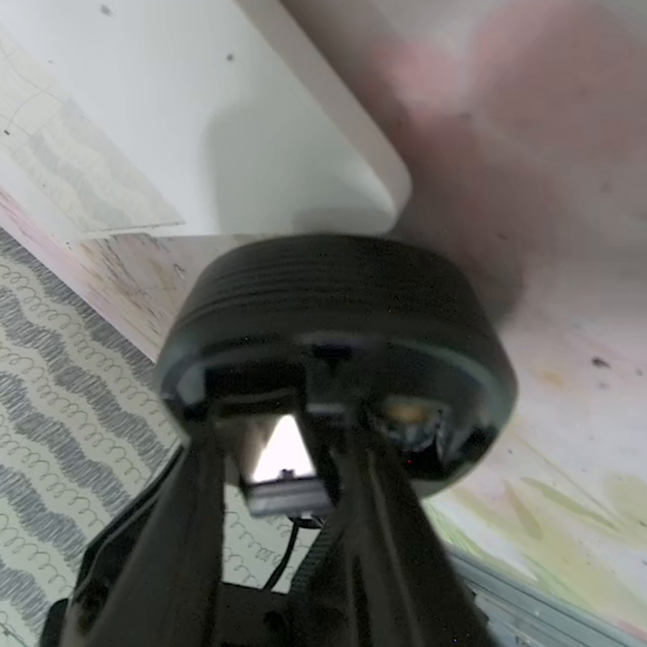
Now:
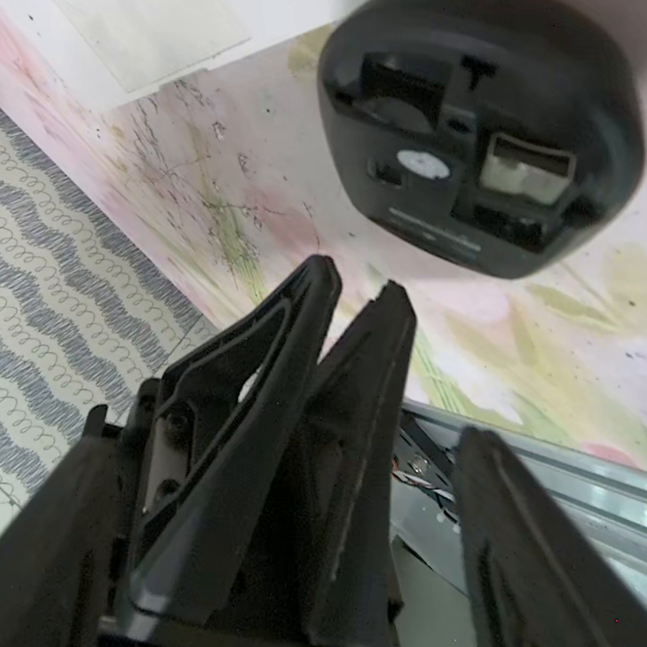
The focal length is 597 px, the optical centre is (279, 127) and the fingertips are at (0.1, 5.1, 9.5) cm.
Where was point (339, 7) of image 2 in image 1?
[256, 225]
